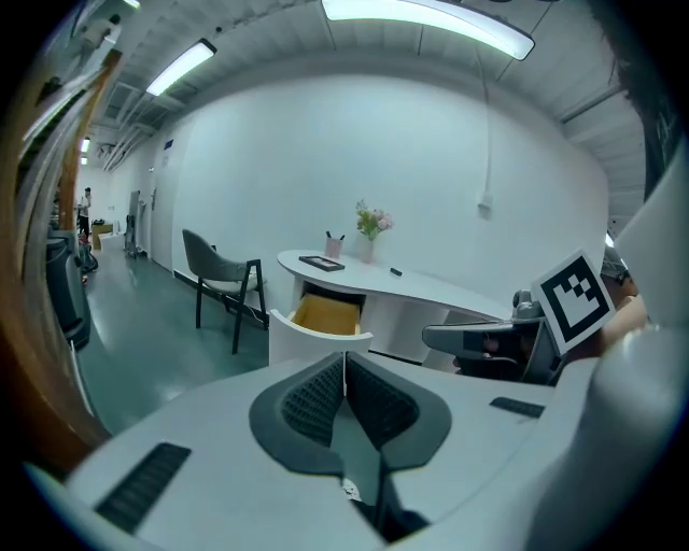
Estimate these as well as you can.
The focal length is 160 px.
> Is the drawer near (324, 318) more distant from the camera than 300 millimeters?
yes
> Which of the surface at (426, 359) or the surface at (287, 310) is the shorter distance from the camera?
the surface at (426, 359)
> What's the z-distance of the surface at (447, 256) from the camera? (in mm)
995 millimeters
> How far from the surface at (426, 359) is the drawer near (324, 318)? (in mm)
683 millimeters
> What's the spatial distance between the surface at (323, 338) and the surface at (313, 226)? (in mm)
941 millimeters
